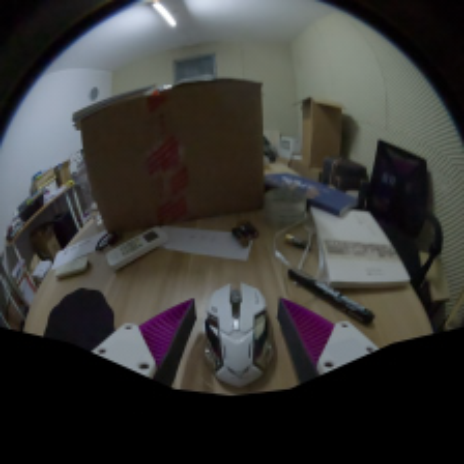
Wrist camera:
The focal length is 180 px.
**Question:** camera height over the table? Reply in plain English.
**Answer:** The camera is 20.3 cm above the table.

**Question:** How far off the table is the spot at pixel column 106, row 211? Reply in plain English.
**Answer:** Measured up from the table, the spot at pixel column 106, row 211 is at 7.0 cm.

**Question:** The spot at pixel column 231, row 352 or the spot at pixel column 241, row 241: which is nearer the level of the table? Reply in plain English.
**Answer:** Of the spot at pixel column 231, row 352 and the spot at pixel column 241, row 241, the spot at pixel column 241, row 241 is lower.

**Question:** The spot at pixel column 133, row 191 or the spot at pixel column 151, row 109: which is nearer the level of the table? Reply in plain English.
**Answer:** Of the spot at pixel column 133, row 191 and the spot at pixel column 151, row 109, the spot at pixel column 133, row 191 is lower.

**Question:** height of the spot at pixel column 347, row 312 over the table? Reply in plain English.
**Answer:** The spot at pixel column 347, row 312 is 0.0 cm above the table.

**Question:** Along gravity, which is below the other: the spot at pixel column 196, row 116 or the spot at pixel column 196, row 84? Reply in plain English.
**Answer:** The one that's lower is the spot at pixel column 196, row 116.

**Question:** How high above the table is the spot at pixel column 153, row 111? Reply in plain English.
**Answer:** The spot at pixel column 153, row 111 is 26.4 cm above the table.

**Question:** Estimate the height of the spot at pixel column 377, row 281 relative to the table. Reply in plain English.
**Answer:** The spot at pixel column 377, row 281 is 1.6 cm above the table.

